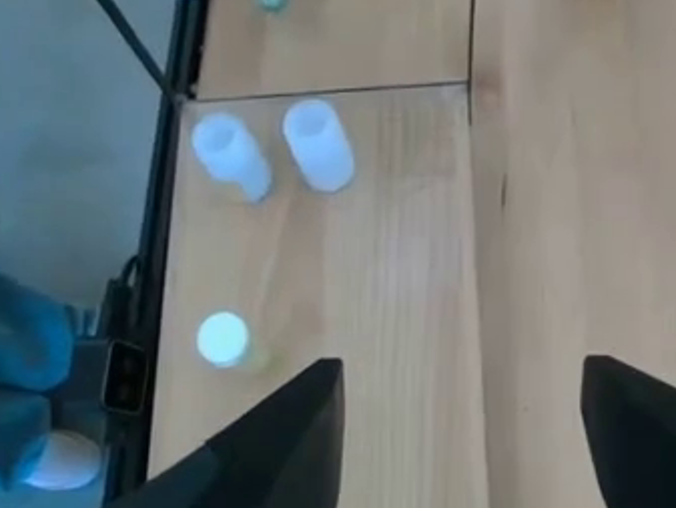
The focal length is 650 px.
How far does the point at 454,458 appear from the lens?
0.355 m

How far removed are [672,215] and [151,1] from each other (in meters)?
0.452

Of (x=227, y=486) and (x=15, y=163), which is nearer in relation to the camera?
(x=227, y=486)

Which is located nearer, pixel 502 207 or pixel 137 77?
pixel 502 207

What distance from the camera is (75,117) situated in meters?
1.660

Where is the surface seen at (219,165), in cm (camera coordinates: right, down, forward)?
(-6.7, -5.1, 38.4)

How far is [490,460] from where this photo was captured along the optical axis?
392 millimetres

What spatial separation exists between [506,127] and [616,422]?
0.404 m

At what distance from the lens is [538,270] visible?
1.397 ft

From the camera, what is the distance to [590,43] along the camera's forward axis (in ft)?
1.556

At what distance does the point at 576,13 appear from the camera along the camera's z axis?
0.485 m

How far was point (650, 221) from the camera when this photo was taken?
16.60 inches

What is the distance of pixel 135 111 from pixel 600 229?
1419mm

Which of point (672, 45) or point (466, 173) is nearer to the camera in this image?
point (466, 173)

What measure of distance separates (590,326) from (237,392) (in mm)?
228

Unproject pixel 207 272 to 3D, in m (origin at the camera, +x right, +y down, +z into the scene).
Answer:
(-0.081, 0.012, 0.419)

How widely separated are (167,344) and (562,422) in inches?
9.87

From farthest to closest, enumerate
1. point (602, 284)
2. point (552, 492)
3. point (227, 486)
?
1. point (602, 284)
2. point (552, 492)
3. point (227, 486)

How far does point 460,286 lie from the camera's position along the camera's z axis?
0.387 meters

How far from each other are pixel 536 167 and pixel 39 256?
1.364m

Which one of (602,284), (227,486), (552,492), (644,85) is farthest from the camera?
(644,85)

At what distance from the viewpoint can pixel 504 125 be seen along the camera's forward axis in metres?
0.465

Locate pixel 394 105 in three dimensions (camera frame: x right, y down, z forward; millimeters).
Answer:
(39, -99, 435)
